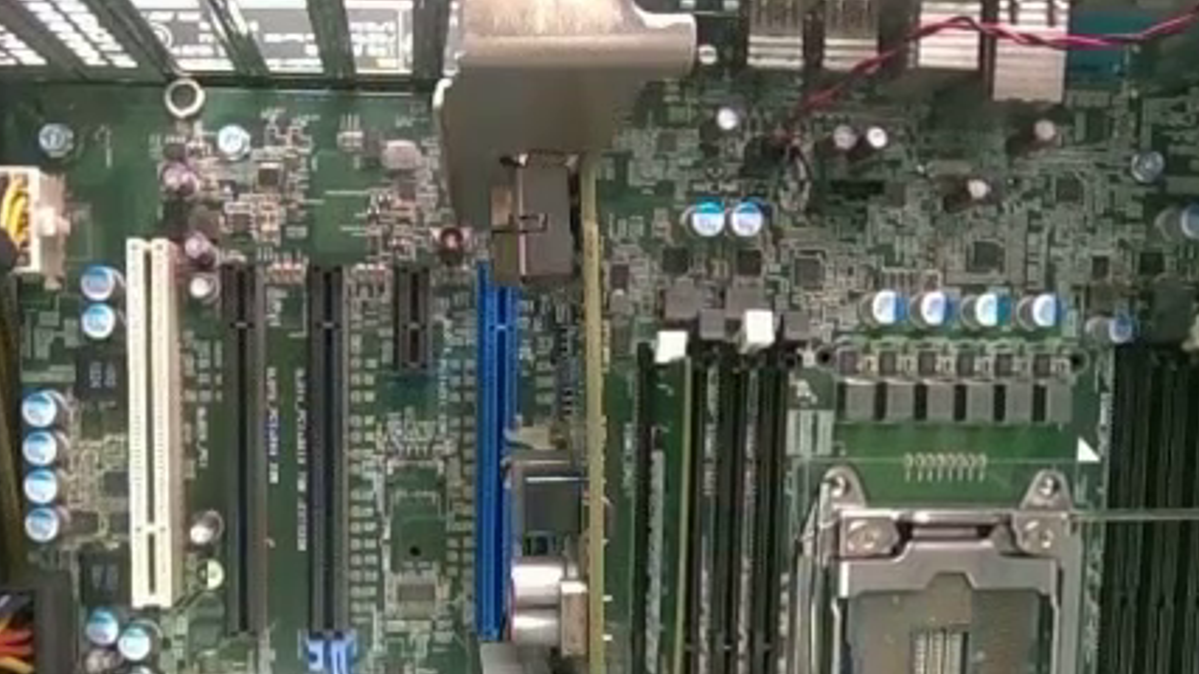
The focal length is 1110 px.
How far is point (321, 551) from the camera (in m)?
0.272
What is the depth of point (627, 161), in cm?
27.0
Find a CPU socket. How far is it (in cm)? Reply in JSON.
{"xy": [936, 616], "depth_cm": 28.2}
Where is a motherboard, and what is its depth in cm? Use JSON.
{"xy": [922, 335], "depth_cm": 27.7}
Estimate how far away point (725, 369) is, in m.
0.271
